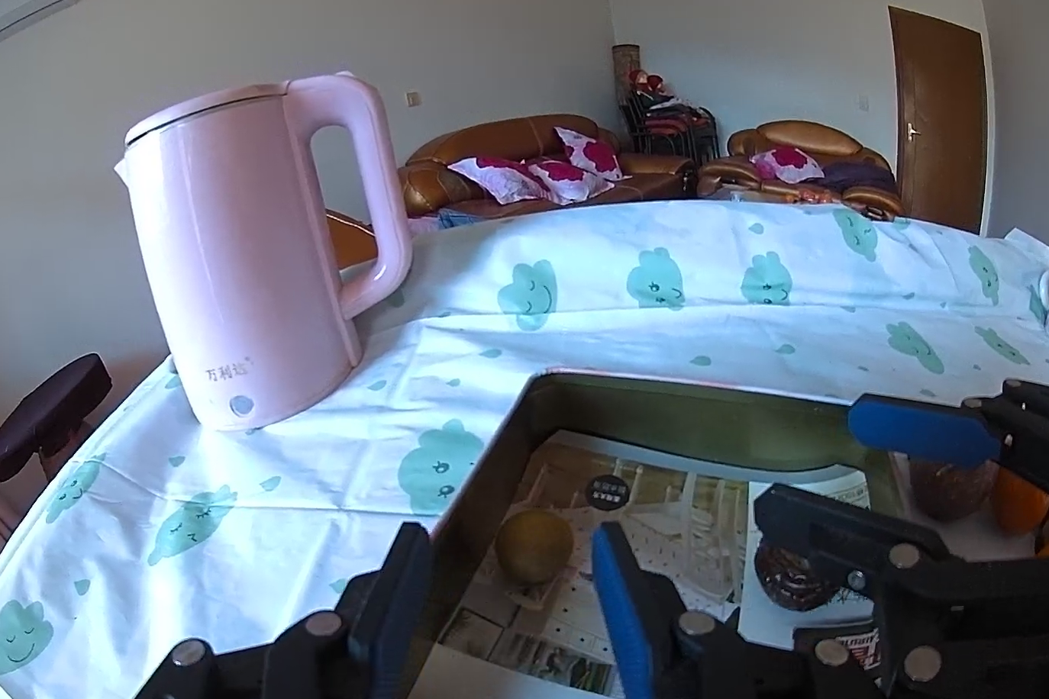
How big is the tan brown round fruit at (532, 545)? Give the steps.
Real span ≈ 2.8 cm
Edges: (505, 573), (560, 518)
Span in the image = sqrt((560 - 505)^2 + (573 - 518)^2) = 78 px
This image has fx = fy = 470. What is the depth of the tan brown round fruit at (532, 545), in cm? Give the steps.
Depth = focal length * real span / span in the image = 470 * 2.8 / 78 = 16.9 cm
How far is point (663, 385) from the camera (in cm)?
18.4
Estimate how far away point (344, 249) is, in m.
0.956
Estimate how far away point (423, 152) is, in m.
2.275
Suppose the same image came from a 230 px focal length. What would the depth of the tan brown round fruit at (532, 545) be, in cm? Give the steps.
Depth = focal length * real span / span in the image = 230 * 2.8 / 78 = 8.3 cm
